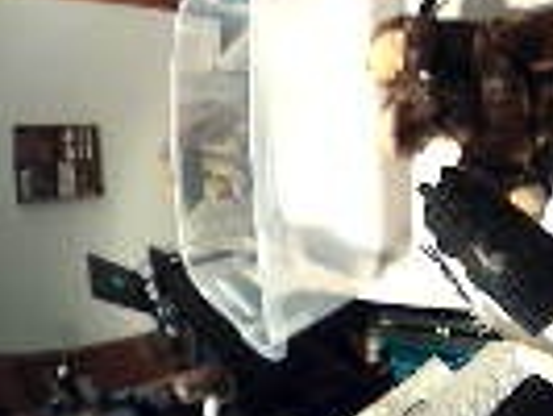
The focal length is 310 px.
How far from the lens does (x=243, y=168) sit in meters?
0.586

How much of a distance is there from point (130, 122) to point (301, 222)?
253.7 cm

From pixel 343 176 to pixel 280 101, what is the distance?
0.390 feet

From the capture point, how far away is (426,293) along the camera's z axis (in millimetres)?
370

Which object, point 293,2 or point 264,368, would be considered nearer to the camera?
point 293,2

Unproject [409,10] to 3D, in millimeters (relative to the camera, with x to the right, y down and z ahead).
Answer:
(145, -223, 287)

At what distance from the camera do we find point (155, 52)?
2.521m

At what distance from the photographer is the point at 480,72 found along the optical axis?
0.180m

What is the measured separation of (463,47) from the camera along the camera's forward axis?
185 mm

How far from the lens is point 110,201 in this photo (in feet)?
7.904

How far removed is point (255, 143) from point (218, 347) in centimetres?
86.2

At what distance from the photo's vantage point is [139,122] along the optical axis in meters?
2.493

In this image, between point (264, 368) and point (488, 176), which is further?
point (264, 368)

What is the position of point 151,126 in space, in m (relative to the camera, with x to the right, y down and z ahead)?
(-1.029, -0.586, 2.538)

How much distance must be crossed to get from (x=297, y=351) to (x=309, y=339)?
6.2 cm

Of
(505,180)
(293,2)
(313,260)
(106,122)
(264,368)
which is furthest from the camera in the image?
(106,122)

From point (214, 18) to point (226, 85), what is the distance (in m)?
0.116

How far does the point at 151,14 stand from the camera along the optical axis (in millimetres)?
2478

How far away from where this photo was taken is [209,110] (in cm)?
53.3

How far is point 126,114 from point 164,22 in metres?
0.896

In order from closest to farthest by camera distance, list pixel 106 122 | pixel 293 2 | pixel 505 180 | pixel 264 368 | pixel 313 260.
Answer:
1. pixel 505 180
2. pixel 293 2
3. pixel 313 260
4. pixel 264 368
5. pixel 106 122

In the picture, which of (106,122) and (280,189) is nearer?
(280,189)

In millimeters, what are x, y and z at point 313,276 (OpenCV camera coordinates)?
(37, 74, 351)
